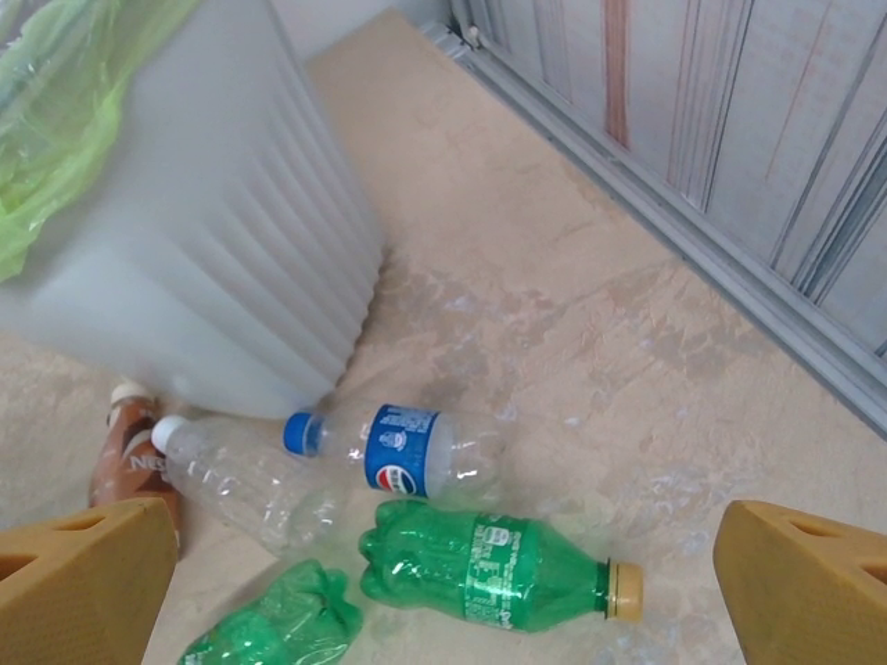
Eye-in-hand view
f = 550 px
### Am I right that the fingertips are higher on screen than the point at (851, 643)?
Yes

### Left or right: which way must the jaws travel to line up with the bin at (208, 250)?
Left

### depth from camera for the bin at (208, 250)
About 27 cm

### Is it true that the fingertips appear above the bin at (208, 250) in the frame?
No

